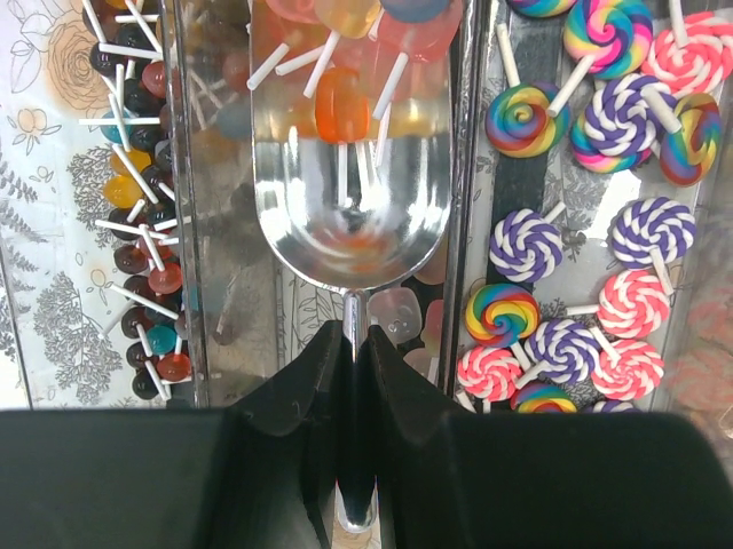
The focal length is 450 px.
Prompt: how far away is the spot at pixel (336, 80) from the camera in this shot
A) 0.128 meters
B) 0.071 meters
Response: A)

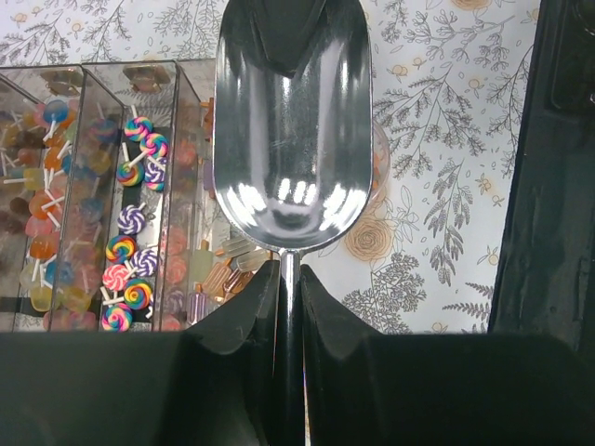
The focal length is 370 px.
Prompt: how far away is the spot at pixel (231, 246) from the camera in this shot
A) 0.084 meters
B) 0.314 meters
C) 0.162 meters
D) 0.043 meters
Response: B)

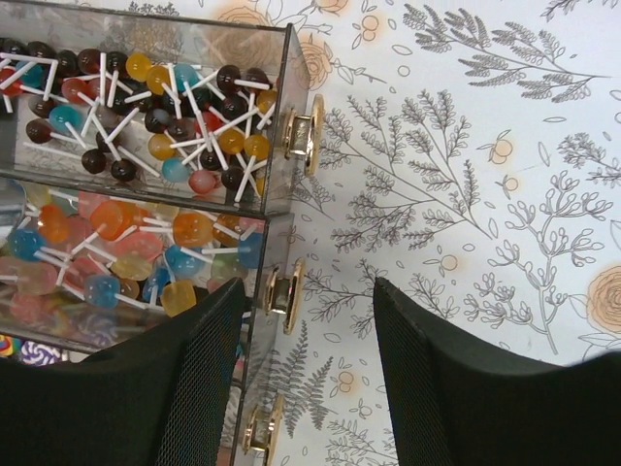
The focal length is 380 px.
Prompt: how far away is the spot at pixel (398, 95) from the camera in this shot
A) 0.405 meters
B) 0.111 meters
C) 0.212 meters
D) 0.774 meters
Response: C)

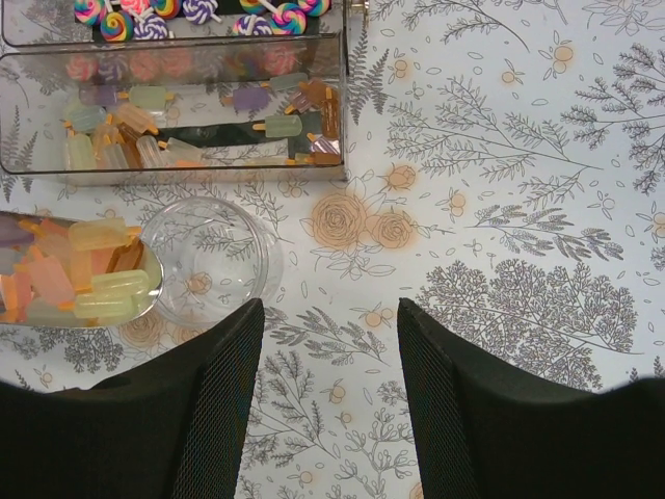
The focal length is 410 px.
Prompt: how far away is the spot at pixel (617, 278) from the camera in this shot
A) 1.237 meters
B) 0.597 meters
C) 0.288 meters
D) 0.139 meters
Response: C)

